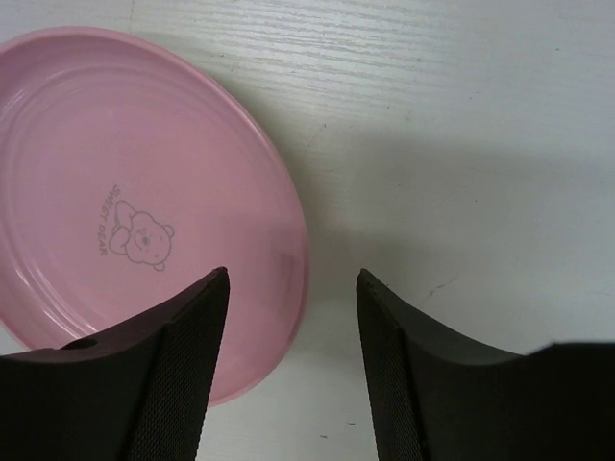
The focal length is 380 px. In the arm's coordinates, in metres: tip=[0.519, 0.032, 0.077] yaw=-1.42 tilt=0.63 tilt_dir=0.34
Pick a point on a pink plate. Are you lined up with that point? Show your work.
Pink plate: at (141, 182)
Where the gripper would land if lowered vertically: (306, 248)
Offset right in the image ≈ -0.096 m
Offset up in the image ≈ 0.029 m
Image right, in the arm's axes = (cos(yaw), sin(yaw)) = (cos(-1.42), sin(-1.42)) = (0.150, -0.989)
Image up, in the arm's axes = (-sin(yaw), cos(yaw)) = (0.989, 0.150)
Move = offset right × image right + offset up × image up = -0.096 × (0.150, -0.989) + 0.029 × (0.989, 0.150) = (0.014, 0.099) m
New position = tip + move = (0.519, 0.032) + (0.014, 0.099) = (0.533, 0.131) m
Distance to move = √(0.014² + 0.099²) = 0.100 m
Lined up (within 0.02 m)? 0.100 ≥ 0.02, so no
